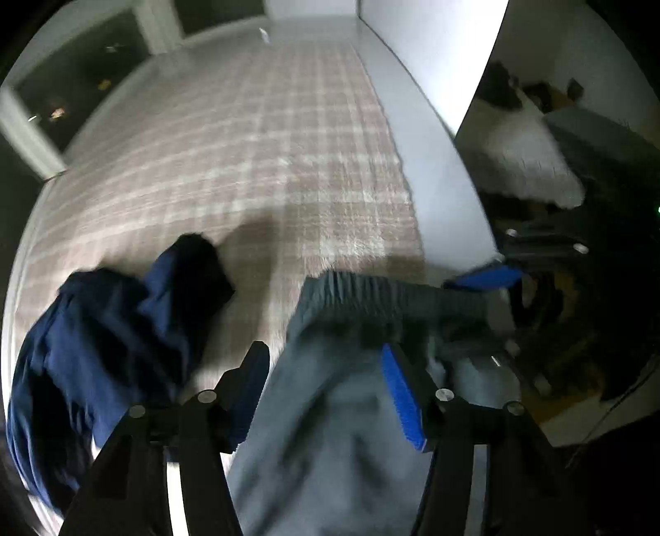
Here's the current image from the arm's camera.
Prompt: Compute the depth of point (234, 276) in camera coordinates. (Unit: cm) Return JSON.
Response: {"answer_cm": 25.9}

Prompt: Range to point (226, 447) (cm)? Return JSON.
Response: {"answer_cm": 6.5}

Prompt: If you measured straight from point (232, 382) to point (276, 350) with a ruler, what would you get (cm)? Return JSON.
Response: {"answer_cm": 15.3}

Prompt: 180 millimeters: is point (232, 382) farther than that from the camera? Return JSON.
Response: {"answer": false}

